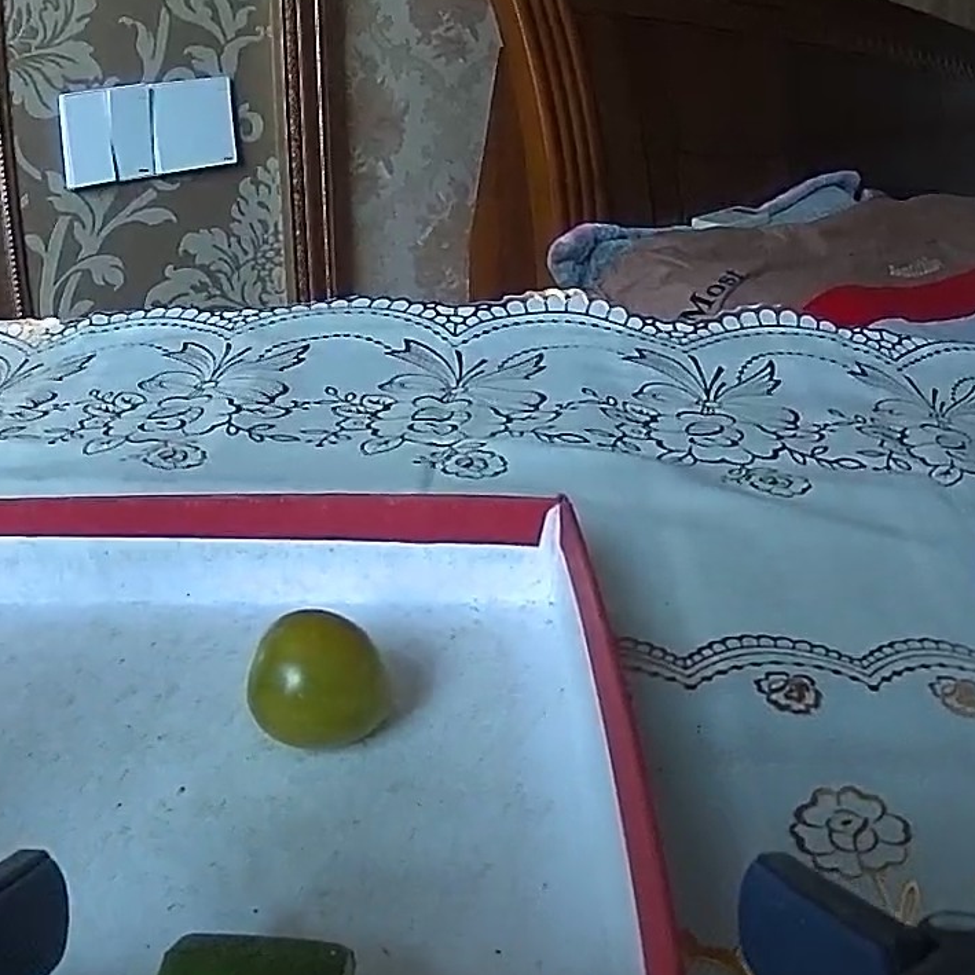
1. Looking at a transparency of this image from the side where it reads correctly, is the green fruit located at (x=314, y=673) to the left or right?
left
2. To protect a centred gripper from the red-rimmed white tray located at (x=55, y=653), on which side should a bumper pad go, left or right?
left
